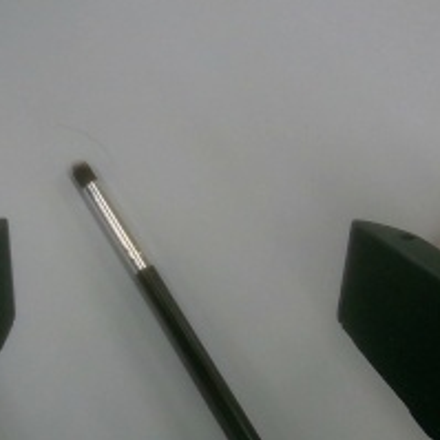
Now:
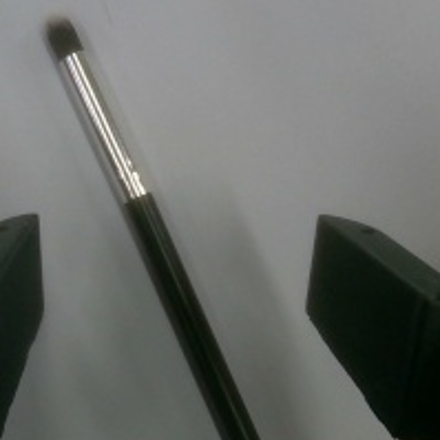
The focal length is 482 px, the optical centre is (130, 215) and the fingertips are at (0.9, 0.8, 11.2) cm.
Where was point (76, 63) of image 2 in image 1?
[94, 188]
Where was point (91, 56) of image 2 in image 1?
[103, 183]
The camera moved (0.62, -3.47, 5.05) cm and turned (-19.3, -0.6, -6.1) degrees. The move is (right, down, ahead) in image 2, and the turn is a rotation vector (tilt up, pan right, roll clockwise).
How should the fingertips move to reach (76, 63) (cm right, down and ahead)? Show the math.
In image 1: (94, 188)
Lens distortion: small
With the camera's turn undone = (94, 188) rotated by (19.3, 0.6, 6.1) degrees = (109, 12)
Parallax in y = 12 - 63 = -51 px
Pixels from centre = 12 - 215 = -203 px
Depth = (focal length * move down - pixels from centre * move ahead) / parallax = (482 * (-3.47) - (-203) * 5.05) / (-51) = (-1672.54 - (-1025.15)) / (-51) = -647.39 / (-51) = 12.7 cm
Right of the camera = (x - centre x) * depth / focal length = (76 - 130) * 12.7 / 482 = -1.4 cm
Down from the camera = (y - centre y) * depth / focal length = (63 - 215) * 12.7 / 482 = -4.0 cm
Offset = (right, down, depth) - fingertips = (-1.4, -4.0, 12.7) - (0.9, 0.8, 11.2) = (-2.3, -4.8, 1.5) cm
Between the fingers? no
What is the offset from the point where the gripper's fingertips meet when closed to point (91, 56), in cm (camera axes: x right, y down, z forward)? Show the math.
In image 1: (103, 183)
Lens distortion: small
With the camera's turn undone = (103, 183) rotated by (19.3, 0.6, 6.1) degrees = (119, 7)
Parallax in y = 7 - 56 = -49 px
Pixels from centre = 7 - 215 = -208 px
Depth = (focal length * move down - pixels from centre * move ahead) / parallax = (482 * (-3.47) - (-208) * 5.05) / (-49) = (-1672.54 - (-1050.4)) / (-49) = -622.14 / (-49) = 12.7 cm
Right of the camera = (x - centre x) * depth / focal length = (91 - 130) * 12.7 / 482 = -1.0 cm
Down from the camera = (y - centre y) * depth / focal length = (56 - 215) * 12.7 / 482 = -4.2 cm
Offset = (right, down, depth) - fingertips = (-1.0, -4.2, 12.7) - (0.9, 0.8, 11.2) = (-1.9, -5.0, 1.5) cm
Between the fingers? no
